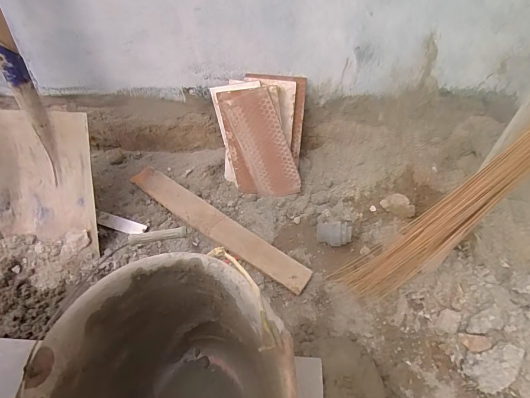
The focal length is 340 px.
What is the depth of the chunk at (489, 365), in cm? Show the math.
Opposite edges: (461, 367), (520, 367)
Real size ≈ 9.8 cm
Apparent size = 520 − 461 = 59 px
Depth = focal length × real size / apparent size = 340 × 9.8 / 59 = 56.5 cm
